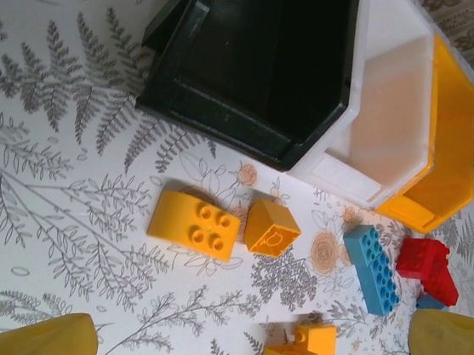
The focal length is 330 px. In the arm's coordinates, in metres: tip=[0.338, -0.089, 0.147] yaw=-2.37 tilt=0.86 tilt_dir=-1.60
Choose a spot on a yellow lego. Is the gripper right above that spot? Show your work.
Yellow lego: at (185, 220)
Where the gripper would land: (109, 283)
Error right in the image ≈ 0.039 m
Error up in the image ≈ 0.037 m
Image right, in the arm's axes = (cos(yaw), sin(yaw)) = (cos(-2.37), sin(-2.37)) = (-0.717, -0.697)
Image up, in the arm's axes = (-sin(yaw), cos(yaw)) = (0.697, -0.717)
Move = error right · image right + error up · image up = 0.039 · (-0.717, -0.697) + 0.037 · (0.697, -0.717) = (-0.002, -0.054) m
Goal = tip + move = (0.338, -0.089) + (-0.002, -0.054) = (0.336, -0.143) m
Length of the move = √((-0.002)² + (-0.054)²) = 0.054 m
Lined up (within 0.02 m)? 0.054 ≥ 0.02, so no
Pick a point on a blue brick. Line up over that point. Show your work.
Blue brick: at (364, 247)
Where the gripper would land: (109, 283)
Error right in the image ≈ 0.241 m
Error up in the image ≈ 0.015 m
Image right, in the arm's axes = (cos(yaw), sin(yaw)) = (cos(-2.37), sin(-2.37)) = (-0.717, -0.697)
Image up, in the arm's axes = (-sin(yaw), cos(yaw)) = (0.697, -0.717)
Move = error right · image right + error up · image up = 0.241 · (-0.717, -0.697) + 0.015 · (0.697, -0.717) = (-0.162, -0.179) m
Goal = tip + move = (0.338, -0.089) + (-0.162, -0.179) = (0.176, -0.268) m
Length of the move = √((-0.162)² + (-0.179)²) = 0.241 m
Lined up before moving (within 0.02 m)? 0.241 ≥ 0.02, so no
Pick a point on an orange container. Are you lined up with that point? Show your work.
Orange container: at (457, 180)
Where the gripper would land: (109, 283)
Error right in the image ≈ 0.362 m
Error up in the image ≈ 0.088 m
Image right, in the arm's axes = (cos(yaw), sin(yaw)) = (cos(-2.37), sin(-2.37)) = (-0.717, -0.697)
Image up, in the arm's axes = (-sin(yaw), cos(yaw)) = (0.697, -0.717)
Move = error right · image right + error up · image up = 0.362 · (-0.717, -0.697) + 0.088 · (0.697, -0.717) = (-0.198, -0.315) m
Goal = tip + move = (0.338, -0.089) + (-0.198, -0.315) = (0.140, -0.404) m
Length of the move = √((-0.198)² + (-0.315)²) = 0.372 m
Lined up (within 0.02 m)? 0.372 ≥ 0.02, so no
